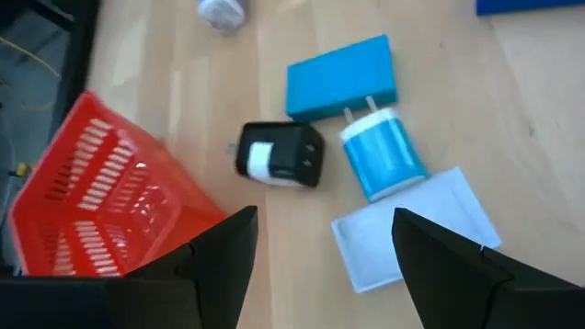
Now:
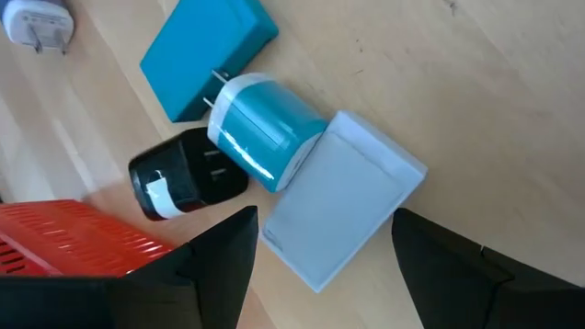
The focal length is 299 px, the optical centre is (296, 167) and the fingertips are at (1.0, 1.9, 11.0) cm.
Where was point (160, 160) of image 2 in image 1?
[273, 133]
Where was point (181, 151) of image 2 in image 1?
[296, 135]
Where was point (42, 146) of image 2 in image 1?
[153, 85]
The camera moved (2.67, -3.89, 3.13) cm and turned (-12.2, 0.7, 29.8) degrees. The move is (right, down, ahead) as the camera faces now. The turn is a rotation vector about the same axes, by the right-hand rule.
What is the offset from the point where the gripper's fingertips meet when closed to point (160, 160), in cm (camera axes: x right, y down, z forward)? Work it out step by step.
Same point in image 1: (273, 133)
Lens distortion: small
Without the rotation = (273, 133) rotated by (12.2, -0.7, -29.8) degrees = (237, 87)
Disparity in x = 237 − 160 = 77 px
Pixels from centre = 237 − 296 = -59 px
Depth = (focal length × move right − pixels from centre × move ahead) ÷ disparity = (299 × 2.67 − (-59) × 3.13) ÷ 77 = (798.33 − (-184.67)) ÷ 77 = 983 ÷ 77 = 12.8 cm
Right of the camera = (x − centre x) × depth ÷ focal length = (160 − 296) × 12.8 ÷ 299 = -5.8 cm
Down from the camera = (y − centre y) × depth ÷ focal length = (160 − 167) × 12.8 ÷ 299 = -0.3 cm
Offset = (right, down, depth) − fingertips = (-5.8, -0.3, 12.8) − (1.0, 1.9, 11.0) = (-6.8, -2.2, 1.8) cm
Between the fingers? no
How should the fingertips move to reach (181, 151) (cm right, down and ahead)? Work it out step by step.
Same point in image 1: (296, 135)
Lens distortion: small
Without the rotation = (296, 135) rotated by (12.2, -0.7, -29.8) degrees = (259, 76)
Disparity in x = 259 − 181 = 78 px
Pixels from centre = 259 − 296 = -37 px
Depth = (focal length × move right − pixels from centre × move ahead) ÷ disparity = (299 × 2.67 − (-37) × 3.13) ÷ 78 = (798.33 − (-115.81)) ÷ 78 = 914.14 ÷ 78 = 11.7 cm
Right of the camera = (x − centre x) × depth ÷ focal length = (181 − 296) × 11.7 ÷ 299 = -4.5 cm
Down from the camera = (y − centre y) × depth ÷ focal length = (151 − 167) × 11.7 ÷ 299 = -0.6 cm
Offset = (right, down, depth) − fingertips = (-4.5, -0.6, 11.7) − (1.0, 1.9, 11.0) = (-5.5, -2.5, 0.7) cm
Between the fingers? no
